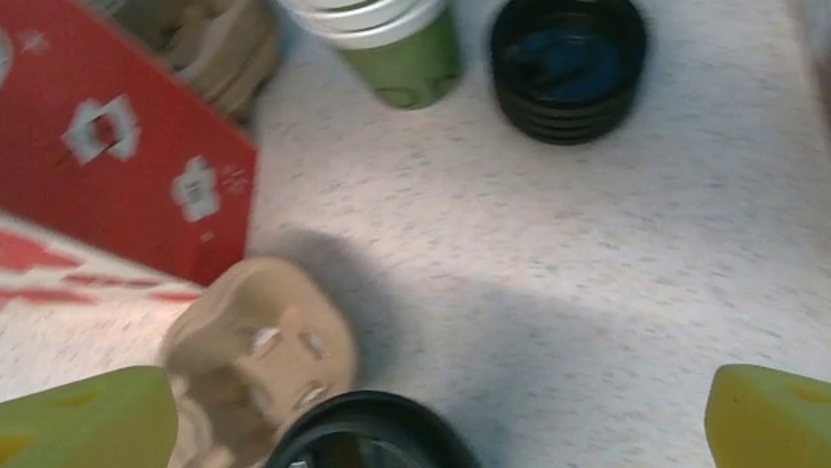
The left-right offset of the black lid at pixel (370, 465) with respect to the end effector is 0.02 m to the left.
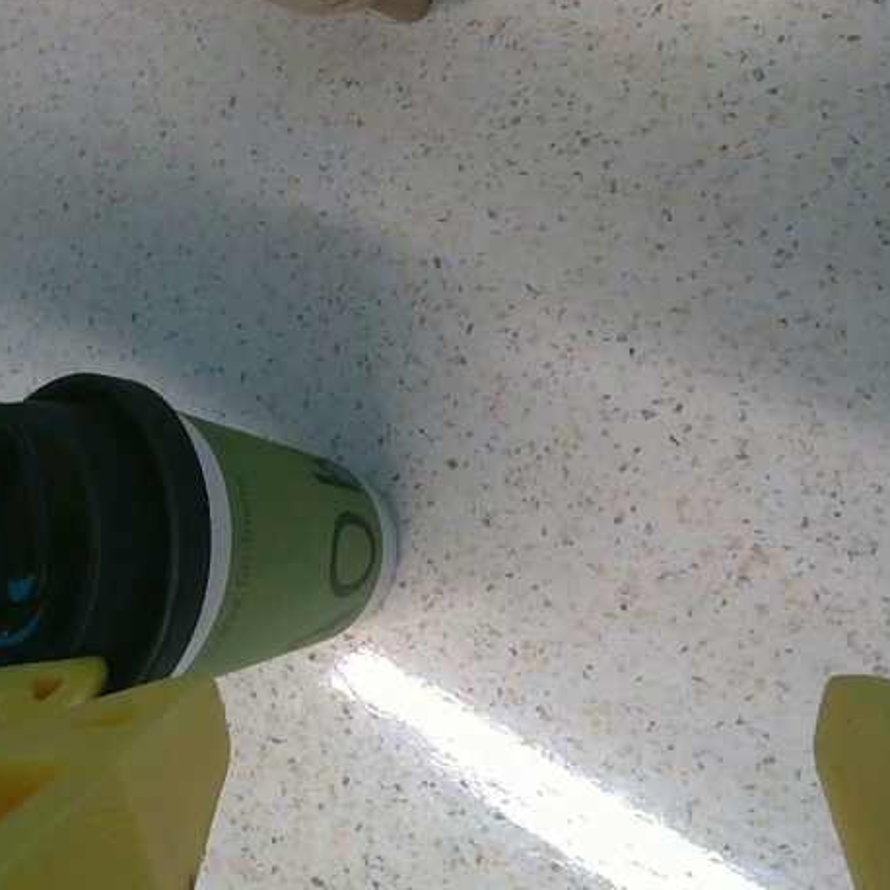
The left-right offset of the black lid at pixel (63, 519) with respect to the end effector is 0.10 m to the left.
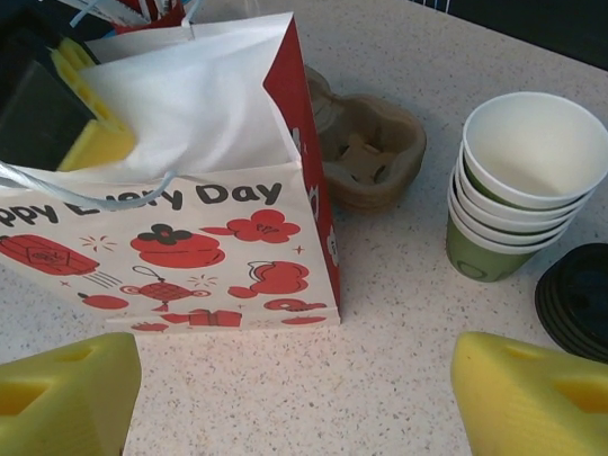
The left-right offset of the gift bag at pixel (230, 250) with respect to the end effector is 0.04 m to the left.
